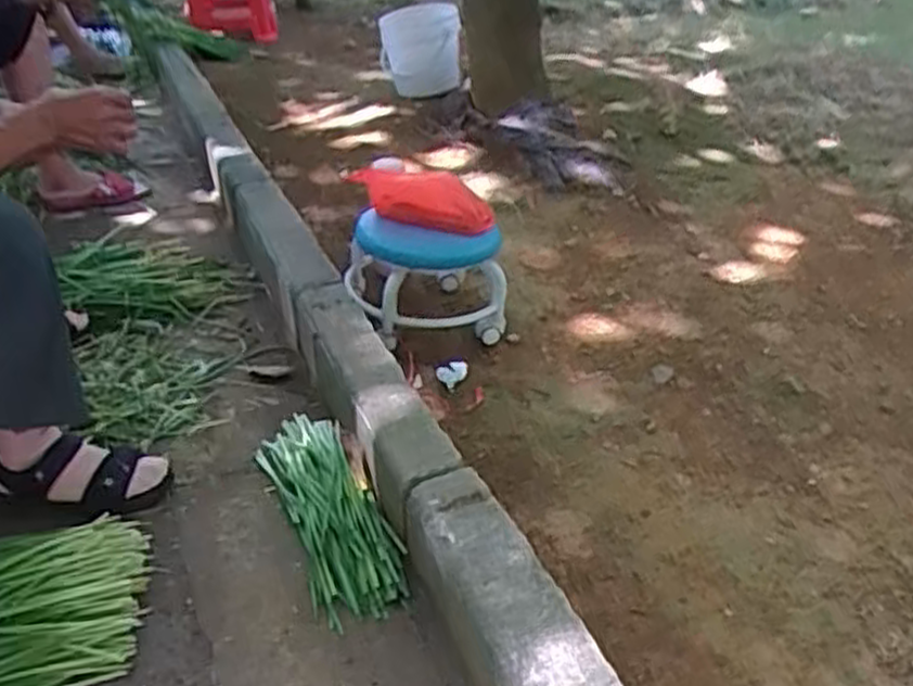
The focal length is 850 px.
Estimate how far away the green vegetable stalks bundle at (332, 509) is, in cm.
112.7
